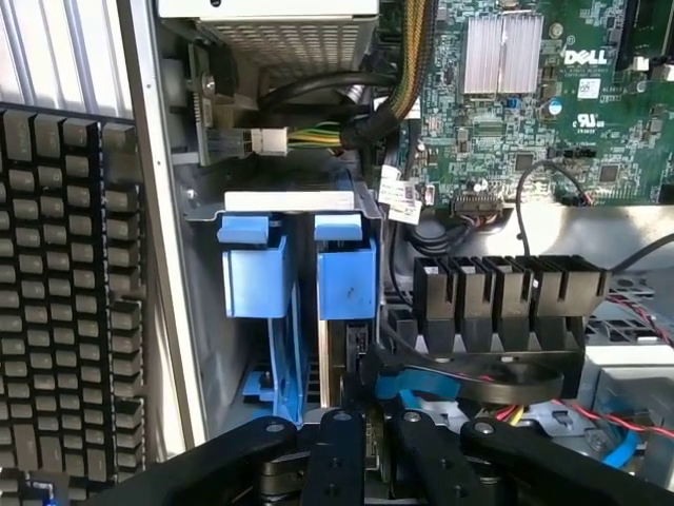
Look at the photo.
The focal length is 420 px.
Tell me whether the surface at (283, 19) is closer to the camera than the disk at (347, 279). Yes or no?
Yes.

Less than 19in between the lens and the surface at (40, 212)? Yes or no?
Yes.

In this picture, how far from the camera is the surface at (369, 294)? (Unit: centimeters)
I'd estimate 15.3cm.

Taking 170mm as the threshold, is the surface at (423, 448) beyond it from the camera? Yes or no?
No.

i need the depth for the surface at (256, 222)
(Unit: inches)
About 5.7in.

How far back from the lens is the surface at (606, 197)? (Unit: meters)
Depth: 0.281m.

